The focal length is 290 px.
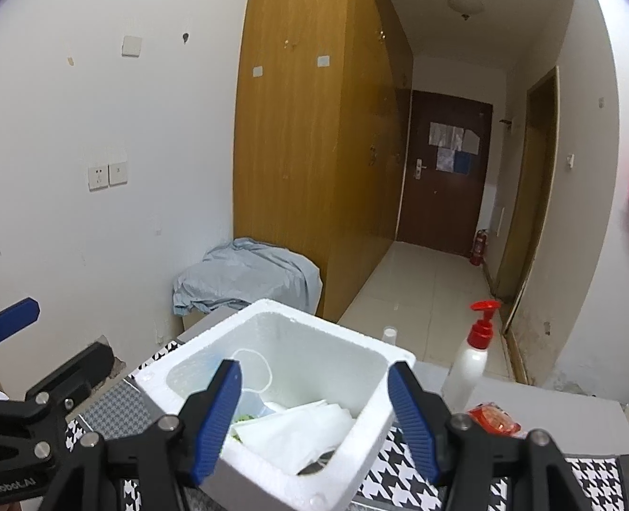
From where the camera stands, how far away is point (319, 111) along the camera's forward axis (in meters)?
1.251

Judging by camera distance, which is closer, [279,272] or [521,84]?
[279,272]

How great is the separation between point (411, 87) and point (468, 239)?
6.903ft

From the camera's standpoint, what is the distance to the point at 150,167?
3.379ft

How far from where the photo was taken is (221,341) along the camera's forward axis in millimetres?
253

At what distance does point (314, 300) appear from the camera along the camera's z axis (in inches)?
56.70

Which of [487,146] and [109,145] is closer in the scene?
[109,145]

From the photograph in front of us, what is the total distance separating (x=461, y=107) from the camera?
2973 millimetres

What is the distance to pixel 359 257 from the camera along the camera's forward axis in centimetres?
212.5

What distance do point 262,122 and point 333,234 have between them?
70.1 cm

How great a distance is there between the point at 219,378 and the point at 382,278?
2.643m

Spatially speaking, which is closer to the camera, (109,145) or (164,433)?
(164,433)

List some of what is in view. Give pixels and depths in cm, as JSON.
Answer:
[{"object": "checked cloth", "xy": [404, 479], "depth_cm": 25.3}, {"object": "foam box", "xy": [342, 479], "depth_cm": 12.8}]

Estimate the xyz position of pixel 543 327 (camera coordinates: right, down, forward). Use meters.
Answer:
(1.298, 0.358, 1.223)

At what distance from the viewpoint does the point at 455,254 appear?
3.552 metres

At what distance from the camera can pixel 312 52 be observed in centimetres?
116.2

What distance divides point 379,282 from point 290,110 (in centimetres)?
173.2

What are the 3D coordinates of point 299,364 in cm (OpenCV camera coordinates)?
(-1.6, 11.9, 30.1)
